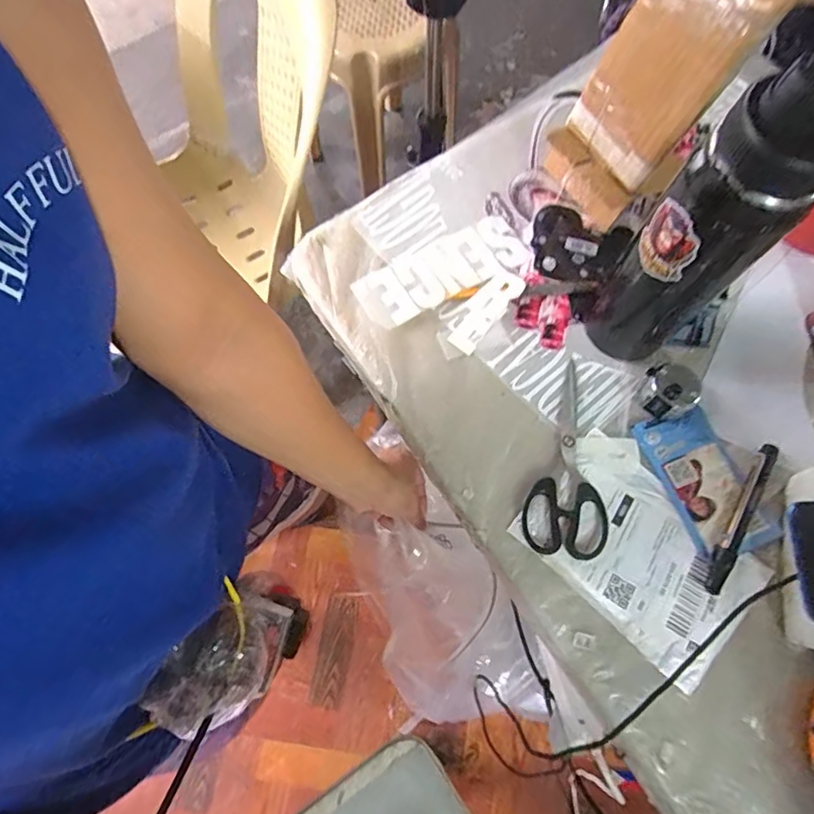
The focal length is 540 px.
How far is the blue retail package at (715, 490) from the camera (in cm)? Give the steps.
Endpoints: (666, 416), (747, 551)
Real size ≈ 14.0 cm
Apparent size = √((747 - 666)² + (551 - 416)²) = 157 px
Depth = focal length · real size / apparent size = 540 · 14.0 / 157 = 48.2 cm
